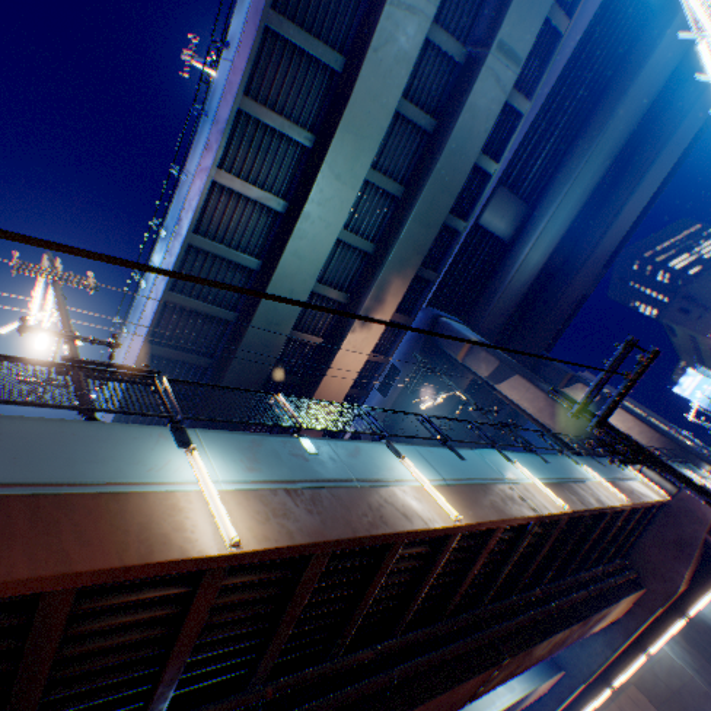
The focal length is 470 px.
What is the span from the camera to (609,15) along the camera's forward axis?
26.5 m

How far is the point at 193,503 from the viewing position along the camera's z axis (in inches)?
240

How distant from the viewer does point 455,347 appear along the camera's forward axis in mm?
28330

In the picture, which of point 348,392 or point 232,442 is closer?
point 232,442

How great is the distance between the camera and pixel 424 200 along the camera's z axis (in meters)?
22.3

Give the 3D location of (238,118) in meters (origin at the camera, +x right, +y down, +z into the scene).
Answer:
(-4.42, -8.81, 17.91)

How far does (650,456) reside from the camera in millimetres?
8106

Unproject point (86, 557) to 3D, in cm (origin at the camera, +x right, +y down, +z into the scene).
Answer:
(-281, 211, 467)

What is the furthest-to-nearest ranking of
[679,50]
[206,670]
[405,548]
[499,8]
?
1. [679,50]
2. [499,8]
3. [405,548]
4. [206,670]

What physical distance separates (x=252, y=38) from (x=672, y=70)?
1013 inches

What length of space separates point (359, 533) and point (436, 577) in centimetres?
435

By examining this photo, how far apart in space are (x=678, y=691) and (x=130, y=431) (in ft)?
109

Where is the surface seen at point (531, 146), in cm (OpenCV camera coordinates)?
(1022, -1213, 2840)

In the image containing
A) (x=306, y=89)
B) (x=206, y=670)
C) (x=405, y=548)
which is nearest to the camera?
(x=206, y=670)

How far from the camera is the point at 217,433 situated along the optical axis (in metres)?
7.77

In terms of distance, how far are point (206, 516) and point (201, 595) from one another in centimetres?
97

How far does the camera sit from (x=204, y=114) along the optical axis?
748 inches

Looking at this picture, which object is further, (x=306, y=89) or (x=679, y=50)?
(x=679, y=50)

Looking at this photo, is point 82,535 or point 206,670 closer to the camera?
point 82,535

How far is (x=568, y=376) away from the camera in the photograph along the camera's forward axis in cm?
3713

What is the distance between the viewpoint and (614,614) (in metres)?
18.9

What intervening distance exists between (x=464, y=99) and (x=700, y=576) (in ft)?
72.7

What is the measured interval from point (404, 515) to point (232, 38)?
1838 cm
